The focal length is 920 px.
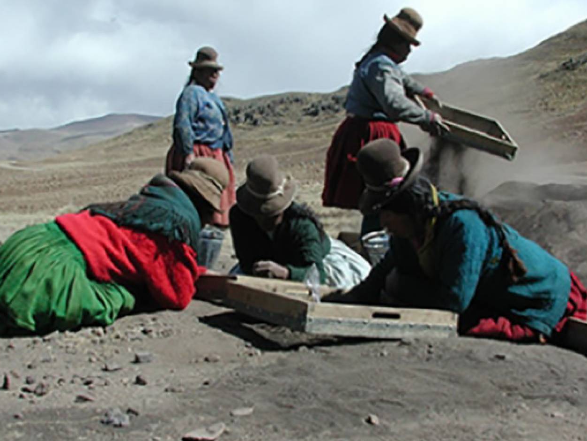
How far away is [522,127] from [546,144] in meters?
4.23

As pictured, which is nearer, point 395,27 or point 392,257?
point 392,257

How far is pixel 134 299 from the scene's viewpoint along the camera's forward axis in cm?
509

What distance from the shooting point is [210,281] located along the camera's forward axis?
5.48 metres

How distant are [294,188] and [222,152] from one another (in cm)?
261

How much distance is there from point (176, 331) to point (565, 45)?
51.7 metres

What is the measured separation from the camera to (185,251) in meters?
5.04

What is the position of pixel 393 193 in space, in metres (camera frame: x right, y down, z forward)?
(0.45, -0.12, 4.13)

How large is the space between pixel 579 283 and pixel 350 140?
205 cm

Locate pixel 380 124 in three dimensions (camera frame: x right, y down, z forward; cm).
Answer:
(58, -64, 615)

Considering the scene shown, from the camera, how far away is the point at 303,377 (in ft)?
12.6

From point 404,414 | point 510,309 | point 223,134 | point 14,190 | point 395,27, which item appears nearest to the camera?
point 404,414

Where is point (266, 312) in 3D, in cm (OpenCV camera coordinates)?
(-14, 46, 464)

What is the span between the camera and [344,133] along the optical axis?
6.30 m

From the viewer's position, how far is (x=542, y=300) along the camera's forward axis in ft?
14.6

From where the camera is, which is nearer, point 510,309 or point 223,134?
point 510,309

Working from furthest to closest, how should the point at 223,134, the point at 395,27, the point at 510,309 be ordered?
the point at 223,134 > the point at 395,27 > the point at 510,309

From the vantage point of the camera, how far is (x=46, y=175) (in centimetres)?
2323

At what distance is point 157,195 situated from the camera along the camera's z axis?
16.5ft

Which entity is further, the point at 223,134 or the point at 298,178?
the point at 298,178

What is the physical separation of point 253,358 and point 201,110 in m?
3.60

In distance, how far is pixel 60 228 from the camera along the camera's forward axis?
498cm

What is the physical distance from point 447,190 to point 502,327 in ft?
13.0
